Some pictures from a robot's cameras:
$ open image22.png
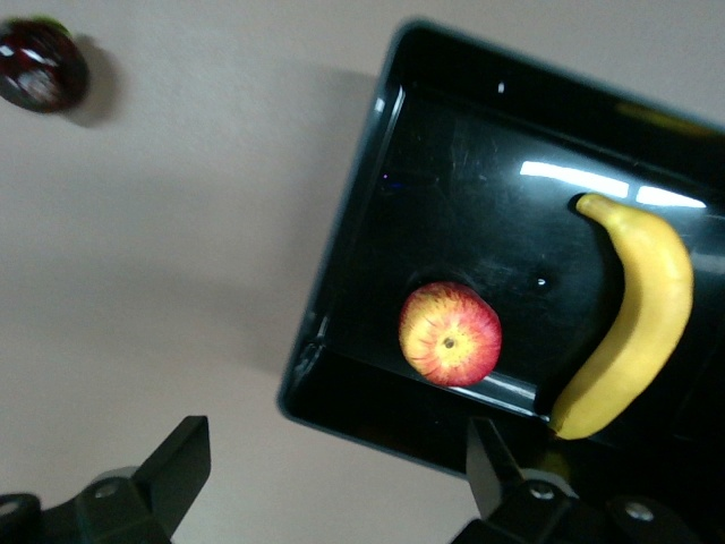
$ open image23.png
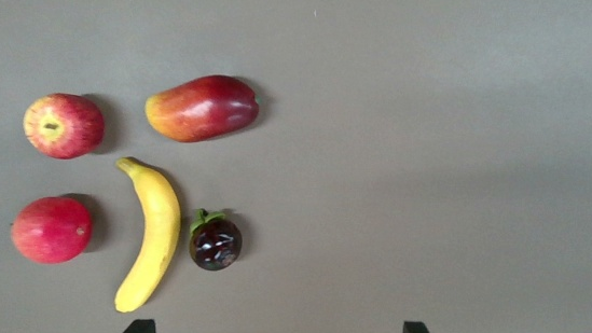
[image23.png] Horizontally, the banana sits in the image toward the left.
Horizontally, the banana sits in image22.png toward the right.
